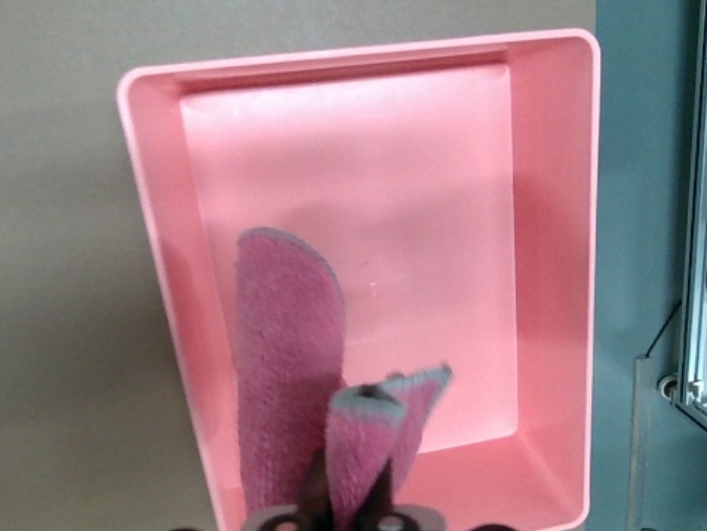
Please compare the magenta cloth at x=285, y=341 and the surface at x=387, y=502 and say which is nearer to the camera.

surface at x=387, y=502

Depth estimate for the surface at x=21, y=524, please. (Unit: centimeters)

44.5

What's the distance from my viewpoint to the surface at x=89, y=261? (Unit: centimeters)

39.4

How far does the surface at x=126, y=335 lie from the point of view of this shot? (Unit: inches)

16.2

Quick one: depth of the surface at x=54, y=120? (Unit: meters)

0.366

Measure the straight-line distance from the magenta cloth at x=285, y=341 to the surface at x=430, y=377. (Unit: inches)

2.0

